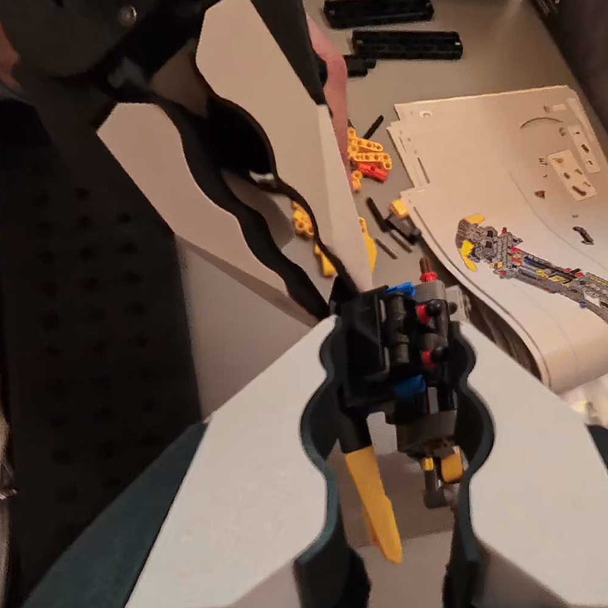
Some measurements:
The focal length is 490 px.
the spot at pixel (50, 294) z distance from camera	0.343 m
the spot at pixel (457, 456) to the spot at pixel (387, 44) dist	0.422 m
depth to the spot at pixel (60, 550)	0.283 m
